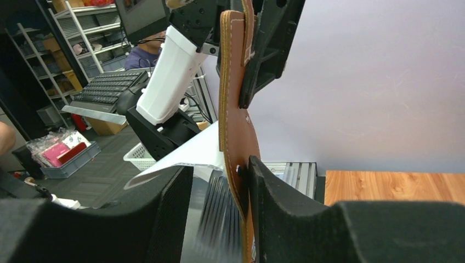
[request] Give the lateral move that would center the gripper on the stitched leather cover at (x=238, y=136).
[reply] 0.011 m to the right
